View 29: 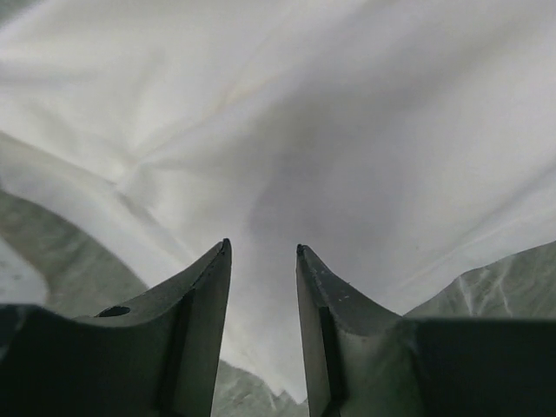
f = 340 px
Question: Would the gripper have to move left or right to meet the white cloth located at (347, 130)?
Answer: right

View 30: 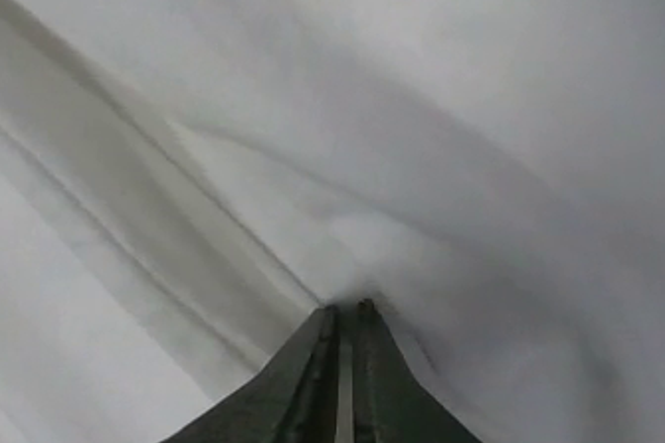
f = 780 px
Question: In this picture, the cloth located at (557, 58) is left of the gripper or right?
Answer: right

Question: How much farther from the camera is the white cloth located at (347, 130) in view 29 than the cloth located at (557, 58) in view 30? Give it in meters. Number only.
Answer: 0.065

